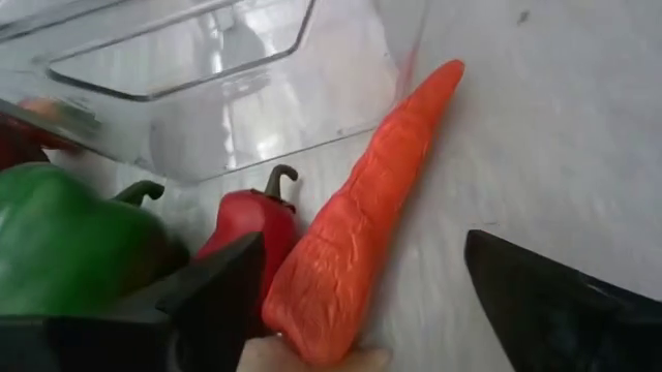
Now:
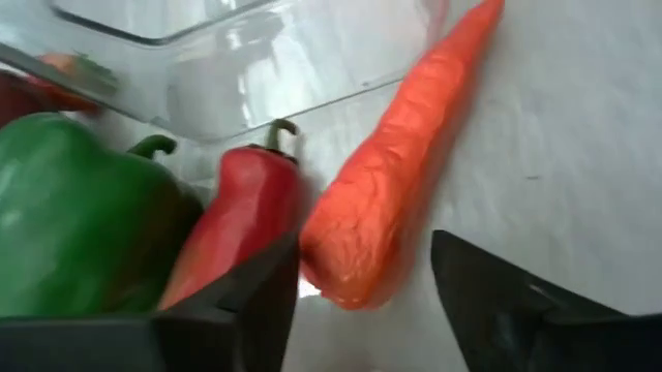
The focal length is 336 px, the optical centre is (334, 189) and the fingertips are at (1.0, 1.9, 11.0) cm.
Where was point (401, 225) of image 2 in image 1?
[370, 274]
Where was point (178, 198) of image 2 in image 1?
[165, 246]
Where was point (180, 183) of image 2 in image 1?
[168, 230]
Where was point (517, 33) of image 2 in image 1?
[476, 92]
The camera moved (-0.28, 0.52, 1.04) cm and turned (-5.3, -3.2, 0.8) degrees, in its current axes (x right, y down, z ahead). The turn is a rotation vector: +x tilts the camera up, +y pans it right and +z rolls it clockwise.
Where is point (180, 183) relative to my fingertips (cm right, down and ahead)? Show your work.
Same point in image 1: (168, 230)
Lens distortion: small, but the shift is too small to rely on once the turn is undone
Depth by eye ~ 13.0 cm
Right of the camera = (x - centre x) * depth / focal length = (180 - 334) * 13.0 / 336 = -6.0 cm
Down from the camera = (y - centre y) * depth / focal length = (183 - 189) * 13.0 / 336 = -0.2 cm
Offset = (right, down, depth) - fingertips = (-6.0, -0.2, 13.0) - (1.0, 1.9, 11.0) = (-7.0, -2.1, 2.0) cm
Between the fingers? no
